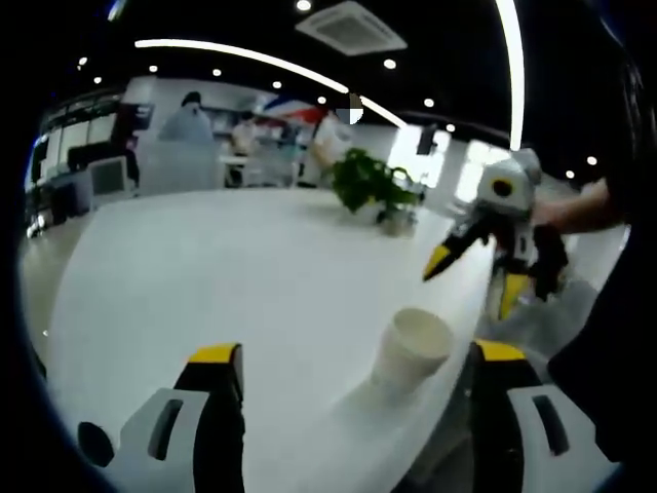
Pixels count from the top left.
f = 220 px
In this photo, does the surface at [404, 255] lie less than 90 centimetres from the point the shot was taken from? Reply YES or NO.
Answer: YES
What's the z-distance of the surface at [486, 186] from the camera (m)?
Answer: Depth: 0.22 metres.
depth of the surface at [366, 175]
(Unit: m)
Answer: 0.77 metres, roughly.
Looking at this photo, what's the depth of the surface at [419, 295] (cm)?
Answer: 49 centimetres or so.
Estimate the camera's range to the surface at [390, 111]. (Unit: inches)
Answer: I'd estimate 180 inches.
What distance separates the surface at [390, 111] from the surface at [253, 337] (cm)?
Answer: The distance is about 573 centimetres.
